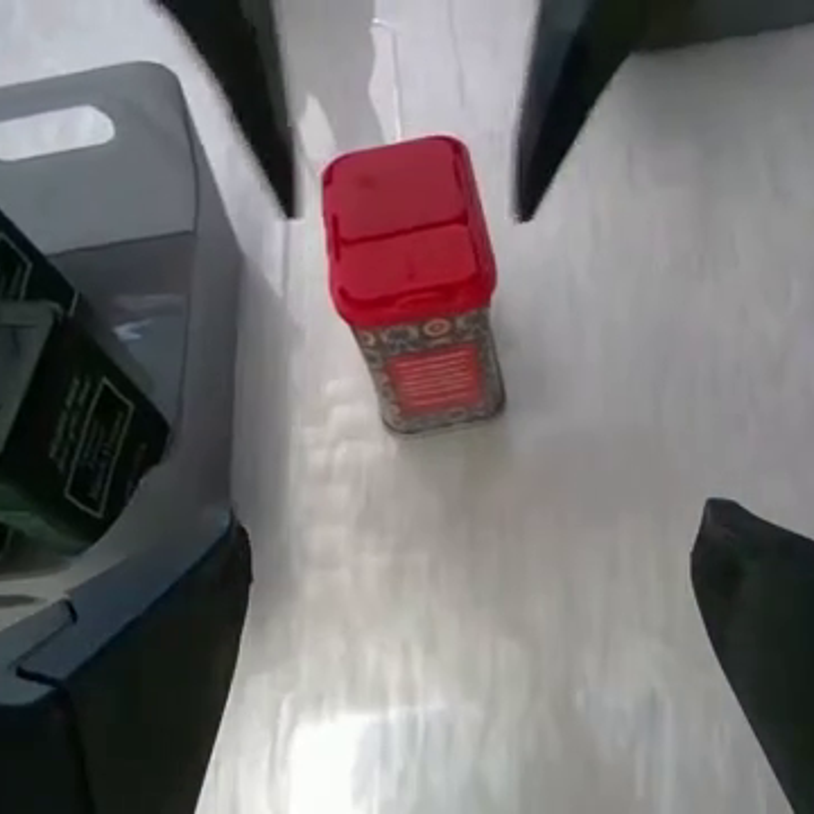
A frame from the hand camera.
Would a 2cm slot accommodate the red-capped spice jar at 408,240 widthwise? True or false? false
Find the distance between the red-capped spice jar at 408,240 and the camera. 20.4cm
